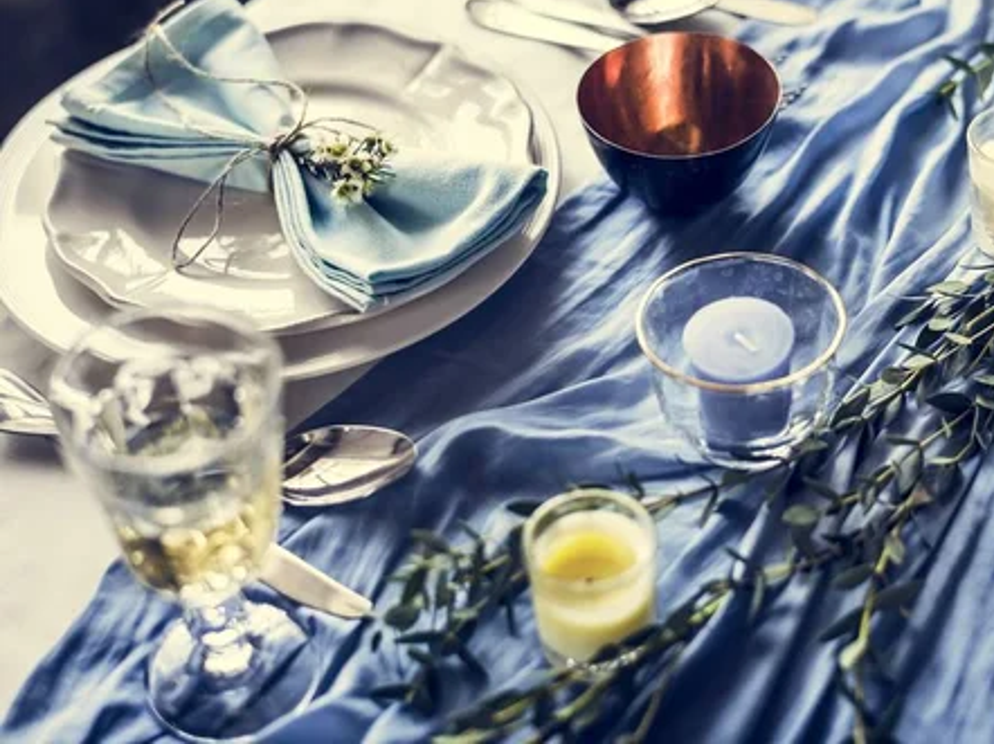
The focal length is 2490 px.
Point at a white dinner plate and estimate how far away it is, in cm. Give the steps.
Pixel: (252, 225)
Edges: (82, 279), (495, 73)
Span in pixels = √((495 - 82)² + (279 - 73)²) = 462 px
Actual span ≈ 23.4 cm
Distance from the camera = focal length · actual span / span in pixels = 2490 · 23.4 / 462 = 126.1 cm
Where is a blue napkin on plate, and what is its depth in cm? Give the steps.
Pixel: (309, 214)
Edges: (106, 75), (489, 250)
Span in pixels = √((489 - 106)² + (250 - 75)²) = 421 px
Actual span ≈ 21.1 cm
Distance from the camera = focal length · actual span / span in pixels = 2490 · 21.1 / 421 = 124.8 cm
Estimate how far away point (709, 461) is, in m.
1.155
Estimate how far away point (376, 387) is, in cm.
119.9
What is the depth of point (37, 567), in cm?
112.3
